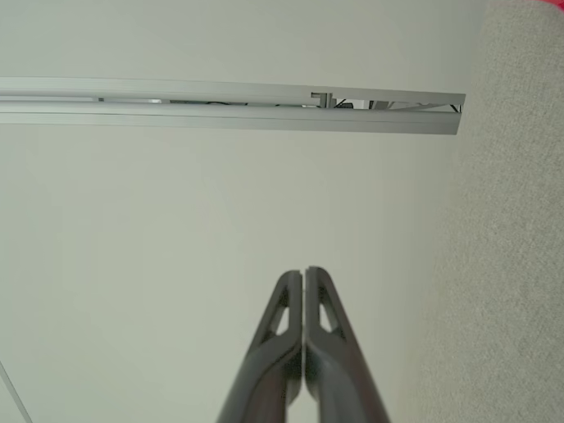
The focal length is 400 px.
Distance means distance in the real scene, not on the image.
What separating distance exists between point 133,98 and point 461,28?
1.789ft

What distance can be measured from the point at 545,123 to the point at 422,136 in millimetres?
483

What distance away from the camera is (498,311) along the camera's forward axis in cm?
26.7

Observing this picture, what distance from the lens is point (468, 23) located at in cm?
62.3

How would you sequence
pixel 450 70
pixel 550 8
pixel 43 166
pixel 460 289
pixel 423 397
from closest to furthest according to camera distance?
pixel 550 8
pixel 460 289
pixel 423 397
pixel 450 70
pixel 43 166

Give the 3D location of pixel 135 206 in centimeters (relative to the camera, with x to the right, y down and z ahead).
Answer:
(-27.9, -1.0, 78.5)

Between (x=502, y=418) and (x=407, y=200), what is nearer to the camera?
(x=502, y=418)

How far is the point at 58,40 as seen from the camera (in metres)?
0.686

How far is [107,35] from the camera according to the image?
67.8 centimetres

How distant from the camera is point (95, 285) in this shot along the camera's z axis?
0.865 m

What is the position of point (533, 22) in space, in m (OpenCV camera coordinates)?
(0.159, -0.120, 0.255)

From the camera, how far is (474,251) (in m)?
0.320

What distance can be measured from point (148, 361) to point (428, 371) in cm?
73.7

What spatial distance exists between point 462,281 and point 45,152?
0.731m

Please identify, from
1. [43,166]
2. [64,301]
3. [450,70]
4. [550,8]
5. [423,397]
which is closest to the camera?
[550,8]

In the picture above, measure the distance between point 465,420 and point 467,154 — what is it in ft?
0.734

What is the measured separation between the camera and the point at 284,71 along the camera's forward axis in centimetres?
68.0

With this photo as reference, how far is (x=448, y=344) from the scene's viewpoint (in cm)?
36.4

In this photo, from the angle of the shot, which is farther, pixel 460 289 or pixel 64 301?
pixel 64 301

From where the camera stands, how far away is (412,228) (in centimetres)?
76.9

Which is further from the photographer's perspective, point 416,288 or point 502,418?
point 416,288

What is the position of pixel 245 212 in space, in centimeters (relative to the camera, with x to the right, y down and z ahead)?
(-7.1, 0.2, 78.2)

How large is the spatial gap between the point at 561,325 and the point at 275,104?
59.0 cm
